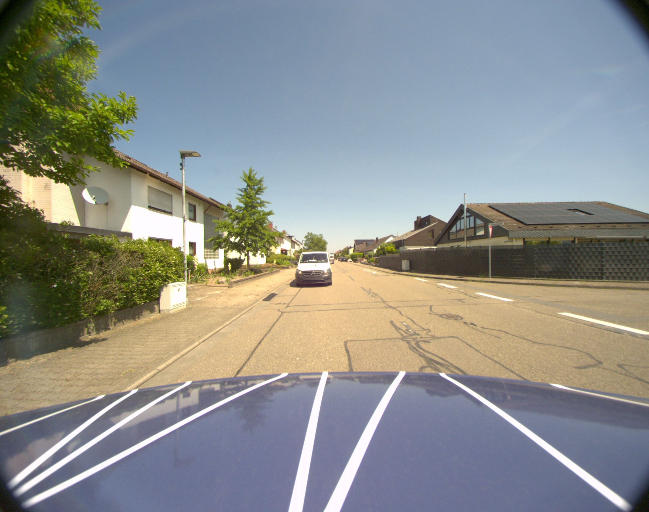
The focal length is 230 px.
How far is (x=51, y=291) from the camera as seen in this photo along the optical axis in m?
3.71

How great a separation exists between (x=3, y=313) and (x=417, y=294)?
10381 millimetres

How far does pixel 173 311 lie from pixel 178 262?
4.97ft

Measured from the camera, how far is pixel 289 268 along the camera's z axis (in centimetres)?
2889

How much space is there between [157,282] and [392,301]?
23.9 ft

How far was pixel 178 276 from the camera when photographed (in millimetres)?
6749

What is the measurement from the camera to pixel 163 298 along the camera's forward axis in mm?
6138

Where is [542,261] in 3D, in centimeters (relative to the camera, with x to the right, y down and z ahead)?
(1142, 13, 1199)

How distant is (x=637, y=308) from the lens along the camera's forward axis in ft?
21.0

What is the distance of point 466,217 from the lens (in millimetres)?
22459

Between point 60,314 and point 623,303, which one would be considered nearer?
point 60,314

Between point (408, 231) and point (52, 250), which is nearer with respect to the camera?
point (52, 250)

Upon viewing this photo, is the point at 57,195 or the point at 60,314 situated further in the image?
the point at 57,195

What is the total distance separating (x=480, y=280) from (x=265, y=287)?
12.3 metres

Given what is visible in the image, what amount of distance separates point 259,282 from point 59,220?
9.46 m

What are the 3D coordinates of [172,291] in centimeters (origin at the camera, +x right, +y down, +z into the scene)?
(-426, 93, 634)

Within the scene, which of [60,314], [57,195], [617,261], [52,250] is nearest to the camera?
[60,314]

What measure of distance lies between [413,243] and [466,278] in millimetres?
22177

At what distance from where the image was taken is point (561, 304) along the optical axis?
7011 millimetres

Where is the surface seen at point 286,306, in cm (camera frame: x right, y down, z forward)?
(-138, 166, 788)

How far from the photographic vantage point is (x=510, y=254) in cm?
1276

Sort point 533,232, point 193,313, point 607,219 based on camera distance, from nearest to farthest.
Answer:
point 193,313 < point 533,232 < point 607,219

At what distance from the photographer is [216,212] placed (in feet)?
70.6
